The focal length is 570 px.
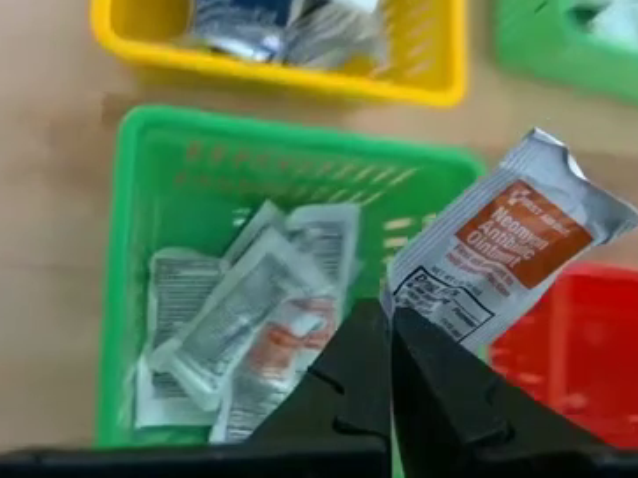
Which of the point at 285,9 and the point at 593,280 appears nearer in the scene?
the point at 285,9

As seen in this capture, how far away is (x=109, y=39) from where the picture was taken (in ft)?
0.505

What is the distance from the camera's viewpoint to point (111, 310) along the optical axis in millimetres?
148

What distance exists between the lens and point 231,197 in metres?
0.212

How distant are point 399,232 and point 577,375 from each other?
0.121 meters

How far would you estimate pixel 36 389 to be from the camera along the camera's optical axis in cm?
19.1

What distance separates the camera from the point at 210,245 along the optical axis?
0.691ft

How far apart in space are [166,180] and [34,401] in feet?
0.277

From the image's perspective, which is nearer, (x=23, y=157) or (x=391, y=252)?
(x=23, y=157)

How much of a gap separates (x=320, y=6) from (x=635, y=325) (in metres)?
0.217

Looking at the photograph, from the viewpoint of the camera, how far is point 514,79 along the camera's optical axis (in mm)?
262

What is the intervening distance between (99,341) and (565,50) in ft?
0.697

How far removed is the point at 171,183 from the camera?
7.80 inches

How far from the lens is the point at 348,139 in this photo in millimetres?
173

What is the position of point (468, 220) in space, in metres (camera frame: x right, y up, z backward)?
(0.028, 0.003, -0.104)

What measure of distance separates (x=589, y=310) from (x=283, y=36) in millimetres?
189

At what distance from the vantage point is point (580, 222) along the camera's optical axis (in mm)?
104

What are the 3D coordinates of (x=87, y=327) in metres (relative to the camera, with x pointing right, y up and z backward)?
(-0.079, -0.030, -0.197)

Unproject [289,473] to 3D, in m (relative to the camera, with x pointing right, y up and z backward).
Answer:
(-0.002, -0.015, -0.036)

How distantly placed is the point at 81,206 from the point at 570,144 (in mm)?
218

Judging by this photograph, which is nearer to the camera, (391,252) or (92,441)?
(92,441)
